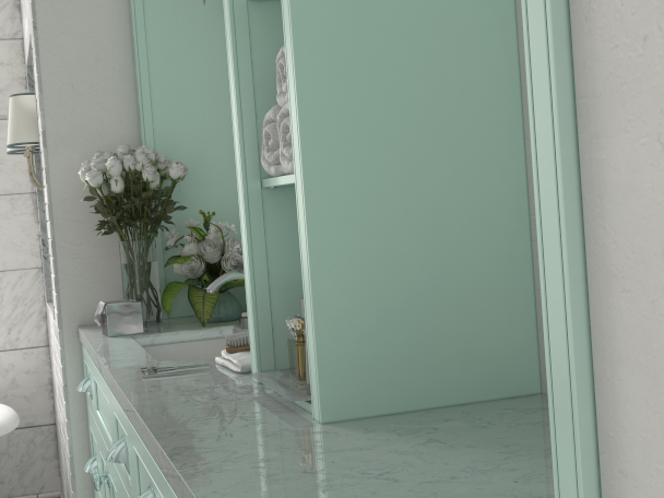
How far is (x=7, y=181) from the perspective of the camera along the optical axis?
4.57m

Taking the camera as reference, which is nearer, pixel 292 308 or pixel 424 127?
pixel 424 127

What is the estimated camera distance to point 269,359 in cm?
216

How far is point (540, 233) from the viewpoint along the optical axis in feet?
3.21

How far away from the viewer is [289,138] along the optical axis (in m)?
1.89

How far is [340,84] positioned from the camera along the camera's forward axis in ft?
5.65

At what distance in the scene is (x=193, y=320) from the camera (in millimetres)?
3455

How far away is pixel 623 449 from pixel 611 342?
0.10m

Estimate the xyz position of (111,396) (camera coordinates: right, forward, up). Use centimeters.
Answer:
(-57, 249, -39)

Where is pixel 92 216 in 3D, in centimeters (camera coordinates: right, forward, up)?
(-89, 353, 12)

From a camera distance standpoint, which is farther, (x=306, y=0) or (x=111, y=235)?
(x=111, y=235)

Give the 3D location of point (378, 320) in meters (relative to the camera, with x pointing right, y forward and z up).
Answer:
(0.08, 1.76, -0.13)

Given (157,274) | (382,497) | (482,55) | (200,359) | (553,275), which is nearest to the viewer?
(553,275)

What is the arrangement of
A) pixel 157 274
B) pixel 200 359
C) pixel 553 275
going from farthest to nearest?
1. pixel 157 274
2. pixel 200 359
3. pixel 553 275

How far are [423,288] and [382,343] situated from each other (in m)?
0.13

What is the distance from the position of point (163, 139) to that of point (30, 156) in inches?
25.8

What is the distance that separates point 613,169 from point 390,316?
0.91 m

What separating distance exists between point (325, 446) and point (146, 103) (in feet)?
7.33

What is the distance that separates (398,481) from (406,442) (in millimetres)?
208

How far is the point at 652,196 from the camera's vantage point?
2.76 feet

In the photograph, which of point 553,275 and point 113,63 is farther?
point 113,63

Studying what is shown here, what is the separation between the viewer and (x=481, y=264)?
1821 millimetres

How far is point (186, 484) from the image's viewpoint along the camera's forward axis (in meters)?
1.40
